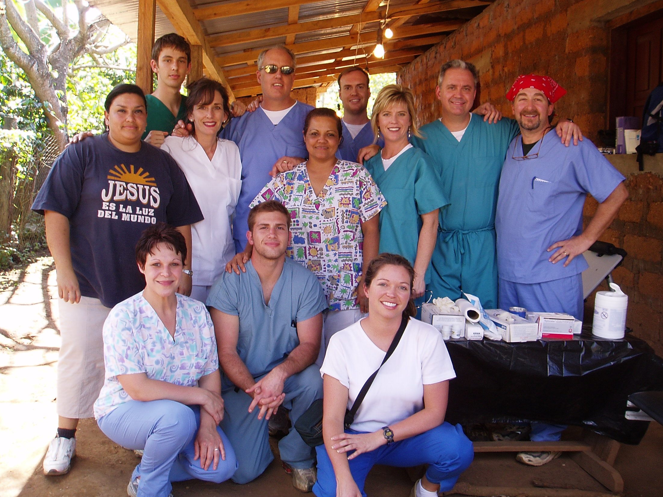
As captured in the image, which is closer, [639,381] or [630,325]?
[639,381]

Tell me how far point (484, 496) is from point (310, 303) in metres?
1.11

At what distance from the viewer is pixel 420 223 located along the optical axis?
2758 mm

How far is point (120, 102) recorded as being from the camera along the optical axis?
2.46m

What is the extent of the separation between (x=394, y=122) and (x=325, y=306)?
0.95 metres

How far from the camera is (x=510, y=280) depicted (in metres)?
2.79

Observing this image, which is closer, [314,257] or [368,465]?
[368,465]

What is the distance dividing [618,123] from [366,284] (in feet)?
8.53

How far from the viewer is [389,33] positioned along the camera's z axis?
5.87 metres

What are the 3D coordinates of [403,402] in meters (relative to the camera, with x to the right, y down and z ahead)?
(0.28, 0.60, 2.21)

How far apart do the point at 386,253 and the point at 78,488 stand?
1625 millimetres

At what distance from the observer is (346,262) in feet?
9.04

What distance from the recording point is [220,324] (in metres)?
2.58

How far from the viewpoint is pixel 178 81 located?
9.97ft

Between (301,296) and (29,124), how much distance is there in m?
7.14

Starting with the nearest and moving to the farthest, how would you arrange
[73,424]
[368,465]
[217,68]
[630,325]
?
1. [368,465]
2. [73,424]
3. [630,325]
4. [217,68]

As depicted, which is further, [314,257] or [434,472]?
[314,257]

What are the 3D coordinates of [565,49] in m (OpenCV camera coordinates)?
(1.83, -1.56, 4.40)

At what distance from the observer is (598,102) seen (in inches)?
162

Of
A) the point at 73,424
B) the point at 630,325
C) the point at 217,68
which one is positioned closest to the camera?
the point at 73,424

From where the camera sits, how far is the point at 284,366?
2478 mm

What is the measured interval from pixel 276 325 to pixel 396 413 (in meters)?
0.71

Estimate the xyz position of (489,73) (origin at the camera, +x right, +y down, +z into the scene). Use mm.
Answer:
(1641, -1818, 5829)
